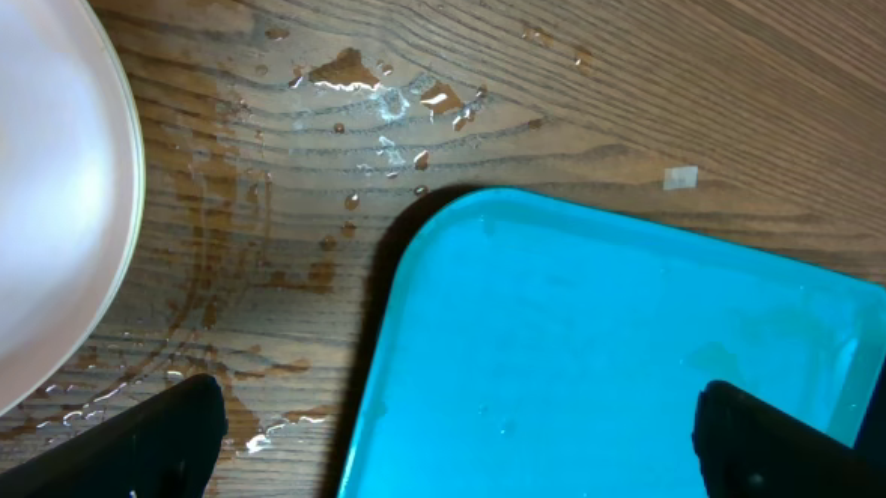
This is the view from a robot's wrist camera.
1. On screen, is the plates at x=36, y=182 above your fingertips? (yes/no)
Yes.
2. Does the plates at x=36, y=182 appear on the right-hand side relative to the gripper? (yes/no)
No.
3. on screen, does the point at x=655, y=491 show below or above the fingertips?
Below.
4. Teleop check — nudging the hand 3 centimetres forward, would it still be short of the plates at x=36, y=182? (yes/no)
Yes.
